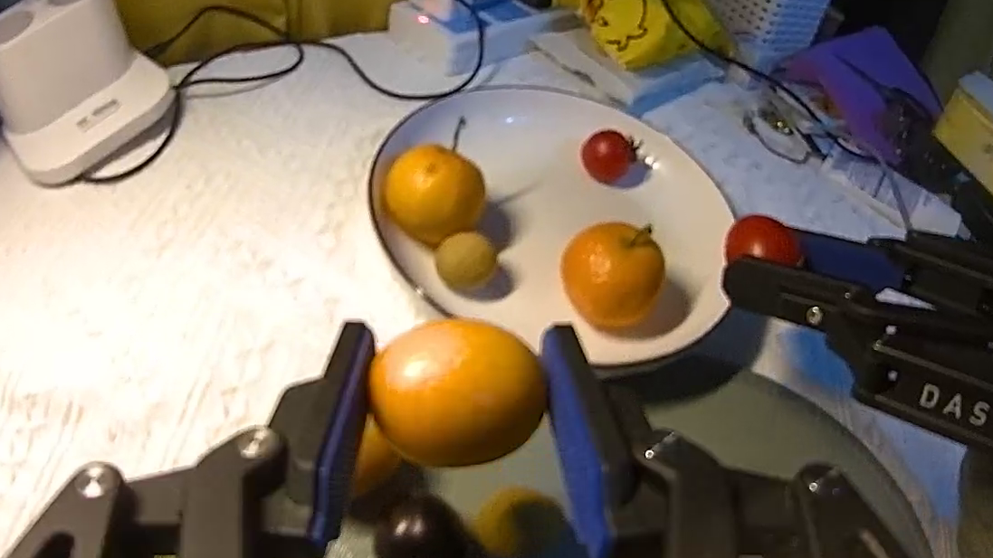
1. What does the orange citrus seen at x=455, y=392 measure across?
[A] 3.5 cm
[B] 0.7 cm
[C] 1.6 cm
[A] 3.5 cm
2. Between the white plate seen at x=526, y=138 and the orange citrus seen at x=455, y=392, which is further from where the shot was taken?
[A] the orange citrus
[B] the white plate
[B] the white plate
